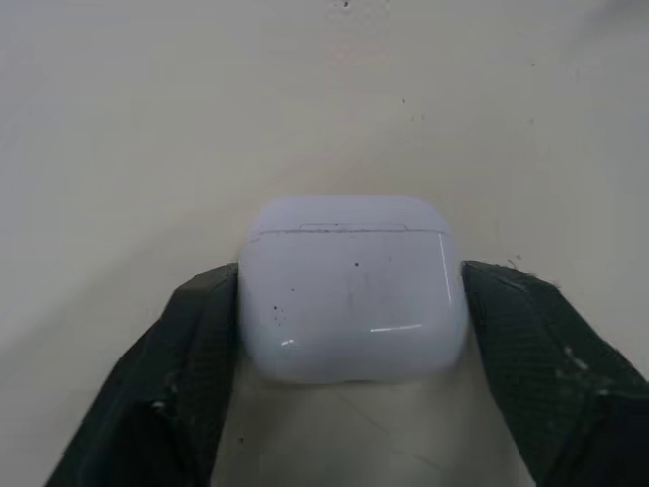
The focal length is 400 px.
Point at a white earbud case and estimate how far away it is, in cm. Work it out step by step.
Location: (352, 289)
Endpoints: (240, 291), (463, 286)
Apparent size = √((463 − 240)² + (291 − 286)²) = 223 px
True size ≈ 4.9 cm
Depth = focal length × true size ÷ apparent size = 400 × 4.9 ÷ 223 = 8.8 cm
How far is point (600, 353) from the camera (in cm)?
6.2
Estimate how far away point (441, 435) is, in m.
0.090
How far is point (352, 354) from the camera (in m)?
0.080
